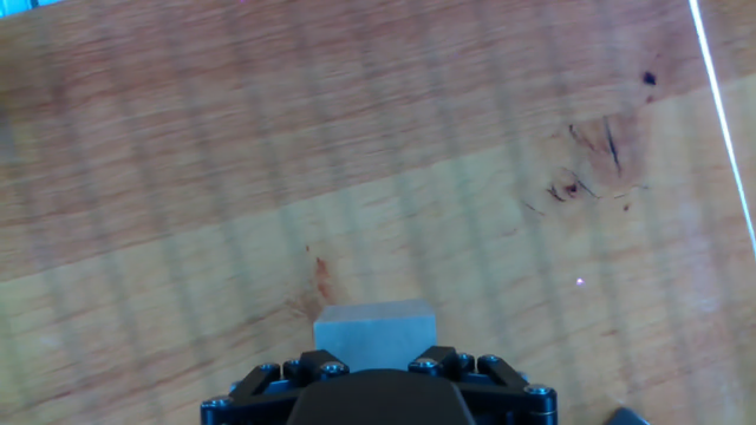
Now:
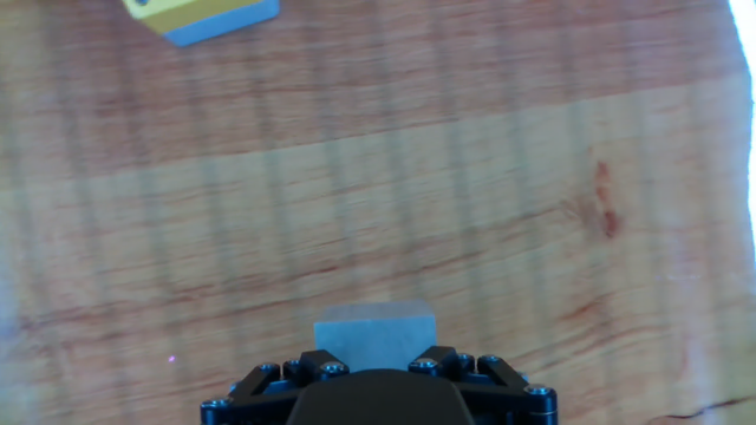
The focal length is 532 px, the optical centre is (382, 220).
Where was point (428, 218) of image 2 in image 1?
[155, 334]
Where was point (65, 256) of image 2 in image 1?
out of view
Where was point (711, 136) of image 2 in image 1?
[422, 223]
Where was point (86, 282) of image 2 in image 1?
out of view
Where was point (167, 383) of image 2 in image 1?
out of view
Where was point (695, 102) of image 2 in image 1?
[401, 192]
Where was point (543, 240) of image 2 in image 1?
[272, 341]
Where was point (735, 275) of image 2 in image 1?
hidden
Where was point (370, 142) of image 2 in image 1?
[86, 267]
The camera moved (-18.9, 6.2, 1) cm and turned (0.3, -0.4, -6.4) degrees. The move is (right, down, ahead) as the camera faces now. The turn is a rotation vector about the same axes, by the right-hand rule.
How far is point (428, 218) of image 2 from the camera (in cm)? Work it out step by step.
Match in image 1: (155, 334)
Lens distortion: small
Without the rotation = (155, 334) rotated by (-0.3, 0.4, 6.4) degrees = (148, 311)
Shift in x = 148 - 428 = -280 px
Pixels from centre = 148 - 382 = -234 px
Depth = (focal length * move right - pixels from centre * move ahead) / shift = (532 * (-18.9) - (-234) * 1) / (-280) = (-10054.8 - (-234)) / (-280) = -9820.8 / (-280) = 35.1 cm
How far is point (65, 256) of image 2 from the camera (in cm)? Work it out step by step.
Match in image 1: out of view, so can't triangulate
Depth by eye ≈ 34.7 cm
